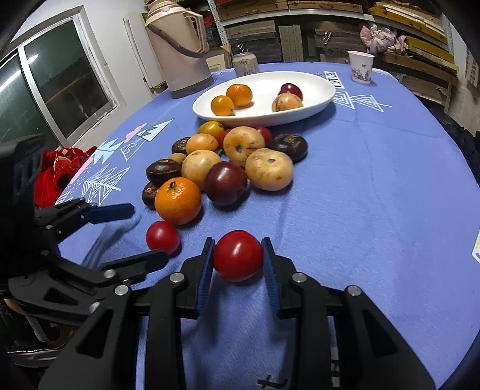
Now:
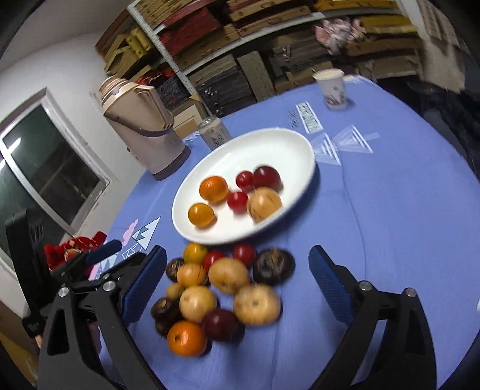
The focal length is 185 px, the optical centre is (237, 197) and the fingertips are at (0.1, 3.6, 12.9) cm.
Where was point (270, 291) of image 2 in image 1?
[287, 155]
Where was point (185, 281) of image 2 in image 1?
[195, 146]
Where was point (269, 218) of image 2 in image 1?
[293, 107]
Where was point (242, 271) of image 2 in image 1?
[260, 138]
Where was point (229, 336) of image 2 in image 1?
[234, 195]
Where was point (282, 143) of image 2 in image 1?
[307, 83]
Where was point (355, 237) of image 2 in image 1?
[362, 148]
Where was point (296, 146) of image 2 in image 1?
[320, 86]
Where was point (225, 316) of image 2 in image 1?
[234, 170]
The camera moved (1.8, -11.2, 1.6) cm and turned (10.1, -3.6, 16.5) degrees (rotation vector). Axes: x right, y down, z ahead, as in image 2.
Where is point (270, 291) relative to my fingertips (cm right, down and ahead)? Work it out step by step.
Same point in image 1: (287, 155)
Lens distortion: too large to triangulate
Estimated depth ≈ 15.5 cm
Right of the camera ≈ 3.1 cm
Down from the camera ≈ 8.8 cm
Offset = (right, down, depth) - fingertips = (3.1, 8.8, 15.5) - (0.1, 3.6, 12.9) = (3.0, 5.2, 2.6) cm
If I closed now, would that point be between the fingertips? no
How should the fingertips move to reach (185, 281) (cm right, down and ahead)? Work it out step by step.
Same point in image 1: (195, 146)
Lens distortion: too large to triangulate
Estimated depth ≈ 20.5 cm
Right of the camera ≈ -6.4 cm
Down from the camera ≈ 10.4 cm
Offset = (right, down, depth) - fingertips = (-6.4, 10.4, 20.5) - (0.1, 3.6, 12.9) = (-6.5, 6.8, 7.6) cm
If I closed now, would that point be between the fingertips? no
